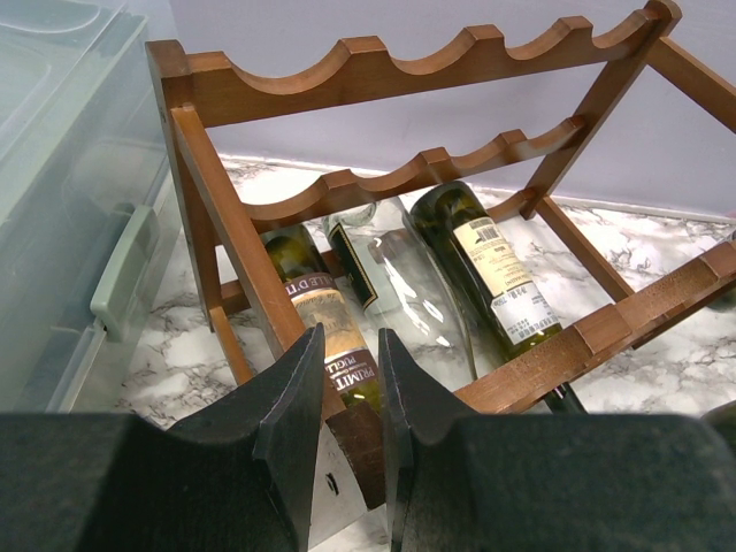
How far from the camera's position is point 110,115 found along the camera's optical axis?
29.5 centimetres

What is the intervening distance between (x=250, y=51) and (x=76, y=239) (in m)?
0.28

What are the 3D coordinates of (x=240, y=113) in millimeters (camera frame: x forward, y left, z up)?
(252, 74, 95)

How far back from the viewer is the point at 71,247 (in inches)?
10.68

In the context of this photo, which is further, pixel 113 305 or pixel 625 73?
pixel 625 73

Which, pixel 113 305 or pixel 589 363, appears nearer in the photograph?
pixel 589 363

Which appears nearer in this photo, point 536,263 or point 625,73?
point 625,73

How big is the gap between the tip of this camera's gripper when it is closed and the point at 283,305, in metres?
0.04

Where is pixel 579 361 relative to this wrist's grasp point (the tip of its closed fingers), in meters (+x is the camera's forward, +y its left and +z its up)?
(0.030, -0.089, -0.013)

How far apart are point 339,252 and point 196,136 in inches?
8.52

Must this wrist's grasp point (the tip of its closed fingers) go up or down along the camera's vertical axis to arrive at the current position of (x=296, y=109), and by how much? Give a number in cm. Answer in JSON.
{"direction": "up", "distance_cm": 12.2}

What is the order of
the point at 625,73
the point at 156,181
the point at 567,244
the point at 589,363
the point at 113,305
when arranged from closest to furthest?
the point at 589,363 → the point at 113,305 → the point at 156,181 → the point at 625,73 → the point at 567,244

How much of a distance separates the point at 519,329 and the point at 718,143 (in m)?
0.43

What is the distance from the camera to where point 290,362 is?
110 mm

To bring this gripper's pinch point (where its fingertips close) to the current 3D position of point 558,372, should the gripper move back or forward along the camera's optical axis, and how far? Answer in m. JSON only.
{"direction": "forward", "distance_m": 0.032}

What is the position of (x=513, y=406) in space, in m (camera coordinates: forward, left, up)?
(0.181, -0.057, -0.050)

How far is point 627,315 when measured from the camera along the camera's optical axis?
217 millimetres

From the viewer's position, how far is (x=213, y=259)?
1.117 ft

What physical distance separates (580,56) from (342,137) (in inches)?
10.99

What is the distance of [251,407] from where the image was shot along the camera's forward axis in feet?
0.27

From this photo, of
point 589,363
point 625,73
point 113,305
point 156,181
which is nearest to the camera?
point 589,363

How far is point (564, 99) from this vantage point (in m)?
0.52

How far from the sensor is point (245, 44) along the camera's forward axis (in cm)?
44.9

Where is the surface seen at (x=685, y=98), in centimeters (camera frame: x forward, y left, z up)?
(53.0, -37.4, 21.8)

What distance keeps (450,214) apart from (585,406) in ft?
0.79

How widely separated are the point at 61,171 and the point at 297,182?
0.32 meters

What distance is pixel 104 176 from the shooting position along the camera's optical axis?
292mm
